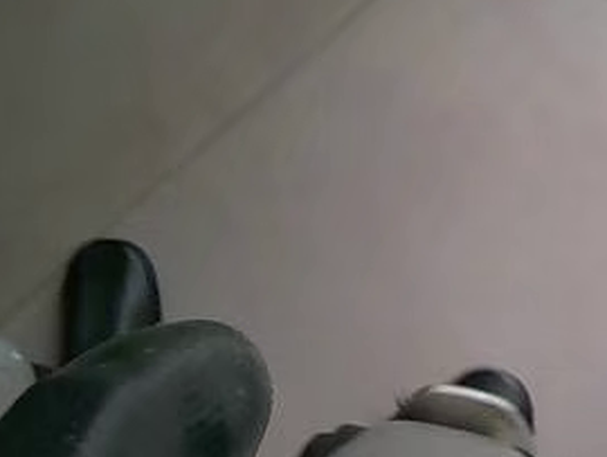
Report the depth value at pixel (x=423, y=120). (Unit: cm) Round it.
I'd say 63 centimetres.

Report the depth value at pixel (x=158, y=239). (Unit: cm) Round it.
I'd say 67 centimetres.

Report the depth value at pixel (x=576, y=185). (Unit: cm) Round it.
I'd say 61 centimetres.

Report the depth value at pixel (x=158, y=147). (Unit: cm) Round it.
I'd say 67 centimetres.

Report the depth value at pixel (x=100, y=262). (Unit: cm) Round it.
I'd say 66 centimetres.

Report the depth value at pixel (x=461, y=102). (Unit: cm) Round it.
I'd say 63 centimetres.

